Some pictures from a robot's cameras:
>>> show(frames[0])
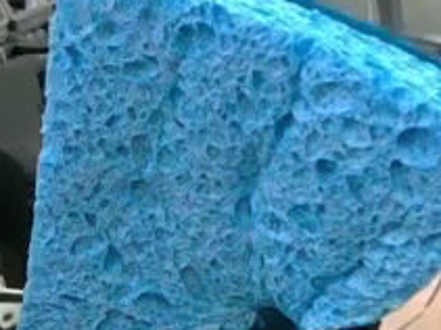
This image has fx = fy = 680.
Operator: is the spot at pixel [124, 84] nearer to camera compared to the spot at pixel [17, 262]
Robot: yes
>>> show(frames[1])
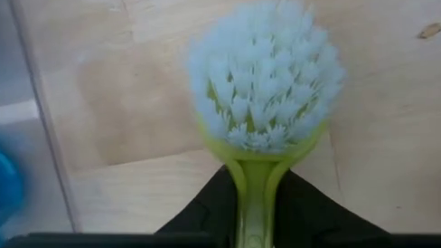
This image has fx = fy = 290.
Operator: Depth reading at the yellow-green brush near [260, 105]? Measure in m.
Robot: 0.082 meters
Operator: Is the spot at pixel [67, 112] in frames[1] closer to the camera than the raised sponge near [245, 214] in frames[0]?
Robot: no
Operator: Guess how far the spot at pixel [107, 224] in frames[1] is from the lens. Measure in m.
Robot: 0.143 meters
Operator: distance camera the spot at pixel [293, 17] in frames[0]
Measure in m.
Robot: 0.093 meters
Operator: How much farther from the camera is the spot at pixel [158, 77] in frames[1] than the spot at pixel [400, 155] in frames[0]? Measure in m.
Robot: 0.036 meters
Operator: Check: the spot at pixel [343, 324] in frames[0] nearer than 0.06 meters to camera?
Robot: no
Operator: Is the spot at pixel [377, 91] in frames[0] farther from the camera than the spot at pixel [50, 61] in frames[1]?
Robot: no
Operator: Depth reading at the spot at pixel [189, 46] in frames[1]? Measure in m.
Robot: 0.117 meters
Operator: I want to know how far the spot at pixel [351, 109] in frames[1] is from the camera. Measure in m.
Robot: 0.109 meters
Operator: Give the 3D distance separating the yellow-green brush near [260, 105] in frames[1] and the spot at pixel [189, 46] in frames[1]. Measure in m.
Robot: 0.049 meters
